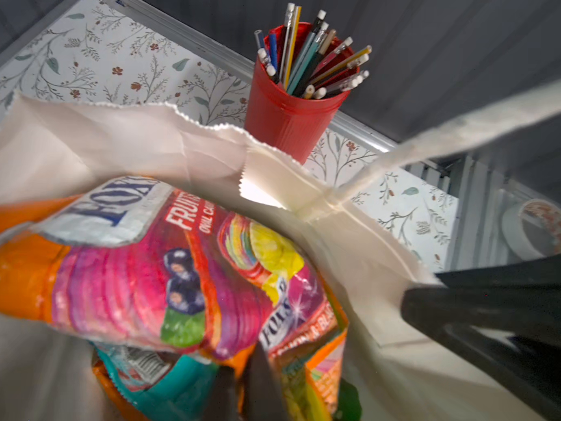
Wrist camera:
- Look at the red pencil cup at x=286, y=118: is the orange-pink packet at x=147, y=282 to its left or its right in the photo? Answer in JSON.
- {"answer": "left"}
- In comparison to the orange-pink packet at x=147, y=282, how is the red pencil cup at x=286, y=118 placed relative to the camera: farther or closer? Answer in JSON.
- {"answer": "farther"}
- Which vertical direction in the image is the orange-pink packet at x=147, y=282 from the red pencil cup at x=286, y=118? Answer up or down. Answer in JSON.
- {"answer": "down"}
